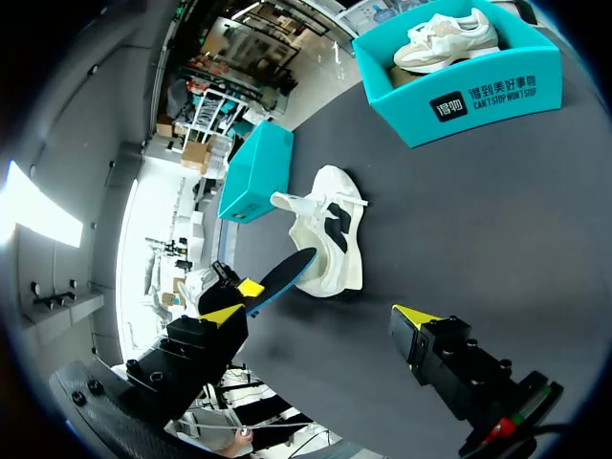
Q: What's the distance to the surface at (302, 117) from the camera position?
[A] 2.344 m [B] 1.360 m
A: A
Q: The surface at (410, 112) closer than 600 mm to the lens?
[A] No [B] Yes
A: B
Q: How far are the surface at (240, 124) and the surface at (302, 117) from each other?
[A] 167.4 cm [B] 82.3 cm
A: A
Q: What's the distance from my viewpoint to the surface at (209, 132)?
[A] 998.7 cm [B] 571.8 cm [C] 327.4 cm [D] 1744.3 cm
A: C
